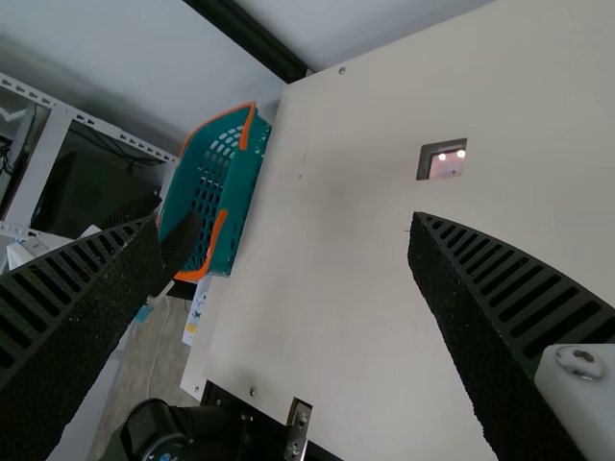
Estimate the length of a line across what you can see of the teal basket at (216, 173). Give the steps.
Real size ≈ 39.5 cm
Edges: (185, 280), (234, 109)
Size in the image = √((234 - 185)² + (280 - 109)²) = 178 px
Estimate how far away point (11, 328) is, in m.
0.069
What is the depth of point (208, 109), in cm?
114.5
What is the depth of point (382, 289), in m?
0.475
